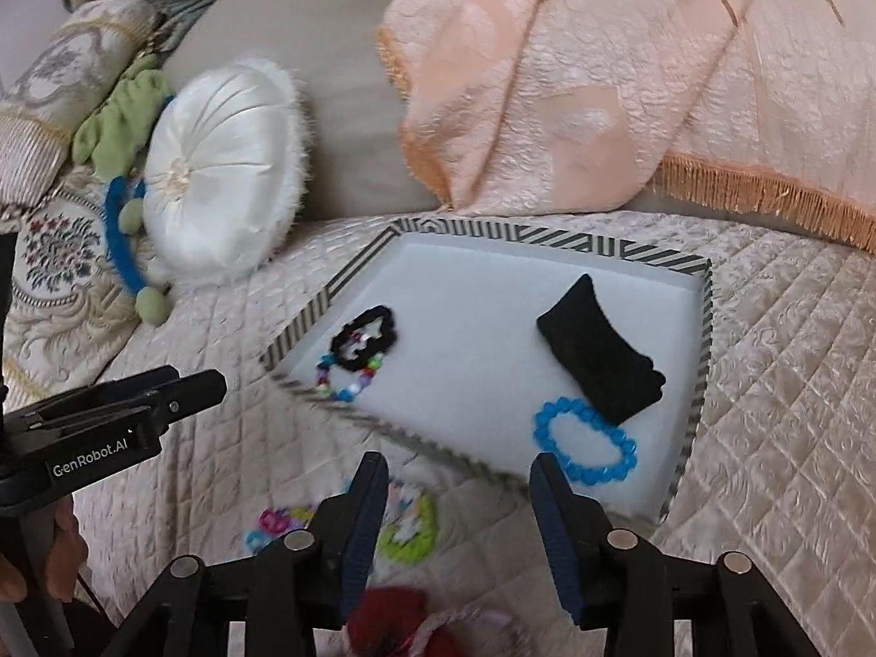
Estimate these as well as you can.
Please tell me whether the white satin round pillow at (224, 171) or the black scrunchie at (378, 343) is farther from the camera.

the white satin round pillow

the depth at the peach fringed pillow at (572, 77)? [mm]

330 mm

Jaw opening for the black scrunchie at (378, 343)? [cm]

6.3 cm

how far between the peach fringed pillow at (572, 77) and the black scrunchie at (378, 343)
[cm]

34.3 cm

